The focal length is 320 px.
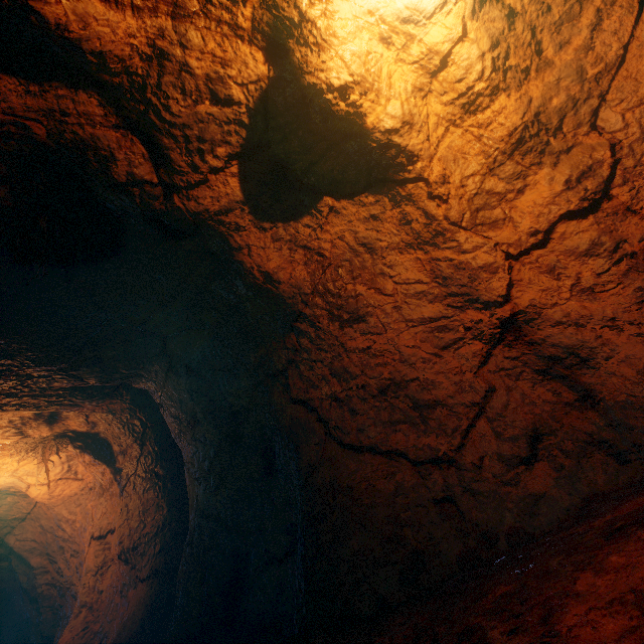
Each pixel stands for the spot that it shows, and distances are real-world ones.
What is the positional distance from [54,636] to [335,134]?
13484mm

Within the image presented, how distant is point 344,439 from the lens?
4145 mm

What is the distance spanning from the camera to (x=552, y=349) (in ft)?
11.1

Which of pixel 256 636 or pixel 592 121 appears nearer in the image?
pixel 592 121

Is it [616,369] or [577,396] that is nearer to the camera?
[616,369]

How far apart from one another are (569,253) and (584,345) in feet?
3.15

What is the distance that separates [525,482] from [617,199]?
9.73 feet

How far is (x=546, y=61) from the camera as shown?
3396mm

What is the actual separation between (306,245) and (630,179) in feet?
11.9

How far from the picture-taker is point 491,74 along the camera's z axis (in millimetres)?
3219

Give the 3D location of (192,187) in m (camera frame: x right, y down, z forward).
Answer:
(-1.56, -1.62, 3.88)

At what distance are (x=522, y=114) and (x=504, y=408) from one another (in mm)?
3104

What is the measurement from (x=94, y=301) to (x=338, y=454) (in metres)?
4.50

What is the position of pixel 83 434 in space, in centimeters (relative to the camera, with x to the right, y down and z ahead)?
(-568, 267, 765)

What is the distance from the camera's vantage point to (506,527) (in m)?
2.80

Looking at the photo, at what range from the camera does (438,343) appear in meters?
4.09

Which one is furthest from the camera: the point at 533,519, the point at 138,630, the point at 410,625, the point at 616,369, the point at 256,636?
the point at 138,630

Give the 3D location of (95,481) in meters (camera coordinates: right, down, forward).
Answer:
(-5.71, 4.01, 8.10)

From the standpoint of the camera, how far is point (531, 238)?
3.51 m

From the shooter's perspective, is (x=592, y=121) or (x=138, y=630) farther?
(x=138, y=630)

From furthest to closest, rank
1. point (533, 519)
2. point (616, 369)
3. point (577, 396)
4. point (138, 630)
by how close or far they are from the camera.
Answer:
1. point (138, 630)
2. point (577, 396)
3. point (616, 369)
4. point (533, 519)

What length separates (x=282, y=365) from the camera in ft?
16.6

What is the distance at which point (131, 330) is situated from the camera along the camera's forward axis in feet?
19.6
